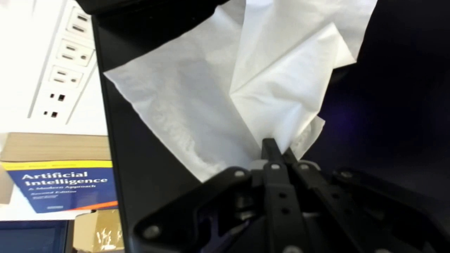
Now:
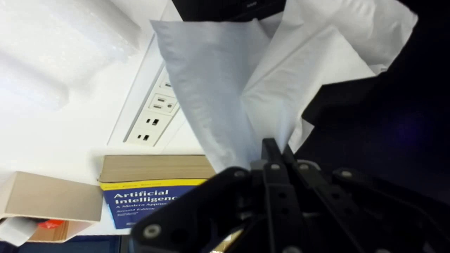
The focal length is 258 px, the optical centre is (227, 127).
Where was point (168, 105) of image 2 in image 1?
[72, 80]
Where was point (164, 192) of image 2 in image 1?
[82, 174]
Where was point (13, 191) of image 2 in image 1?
out of view
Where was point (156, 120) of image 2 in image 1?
[62, 95]
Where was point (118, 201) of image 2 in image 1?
[29, 183]
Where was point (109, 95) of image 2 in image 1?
out of view
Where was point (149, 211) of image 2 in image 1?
[71, 193]
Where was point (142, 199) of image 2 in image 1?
[59, 181]
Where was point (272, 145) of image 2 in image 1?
on the gripper
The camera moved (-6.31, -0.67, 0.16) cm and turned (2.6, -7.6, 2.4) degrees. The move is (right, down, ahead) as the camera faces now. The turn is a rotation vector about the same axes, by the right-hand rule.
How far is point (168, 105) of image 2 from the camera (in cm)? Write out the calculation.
Match in image 1: (72, 80)
Lens distortion: small
With the camera's turn undone = (72, 80) rotated by (-2.6, 7.6, -2.4) degrees = (115, 100)
Shift in x = 115 − 168 = -53 px
Pixels from centre = 115 − 227 = -112 px
Depth = (focal length × move right − pixels from centre × move ahead) / shift = (258 × (-6.31) − (-112) × 0.16) / (-53) = (-1627.98 − (-17.92)) / (-53) = -1610.06 / (-53) = 30.4 cm
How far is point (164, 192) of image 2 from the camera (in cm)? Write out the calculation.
Match in image 1: (82, 174)
Lens distortion: small
With the camera's turn undone = (82, 174) rotated by (-2.6, 7.6, -2.4) degrees = (125, 188)
Shift in x = 125 − 164 = -39 px
Pixels from centre = 125 − 227 = -102 px
Depth = (focal length × move right − pixels from centre × move ahead) / shift = (258 × (-6.31) − (-102) × 0.16) / (-39) = (-1627.98 − (-16.32)) / (-39) = -1611.66 / (-39) = 41.3 cm
